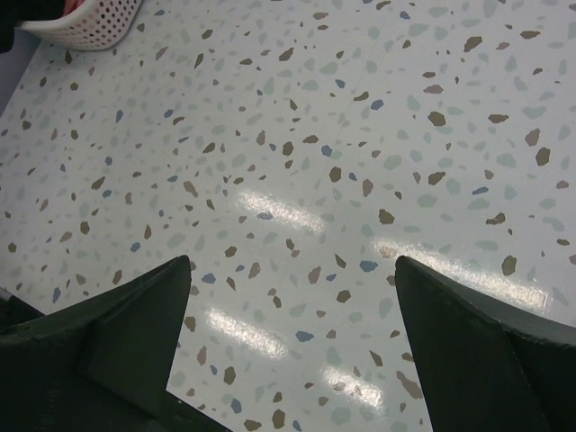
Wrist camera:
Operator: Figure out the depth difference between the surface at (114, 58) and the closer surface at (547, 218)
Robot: The additional distance from the camera to the surface at (114, 58), beyond the surface at (547, 218), is 22.4 centimeters.
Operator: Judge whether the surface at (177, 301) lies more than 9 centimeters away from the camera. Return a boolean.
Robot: True
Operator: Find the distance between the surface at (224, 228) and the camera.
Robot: The distance from the camera to the surface at (224, 228) is 44.0 centimeters.
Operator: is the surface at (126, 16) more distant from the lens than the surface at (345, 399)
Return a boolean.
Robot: True
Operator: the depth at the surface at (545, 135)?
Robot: From the viewpoint of this photo, the surface at (545, 135) is 36.2 centimeters away.
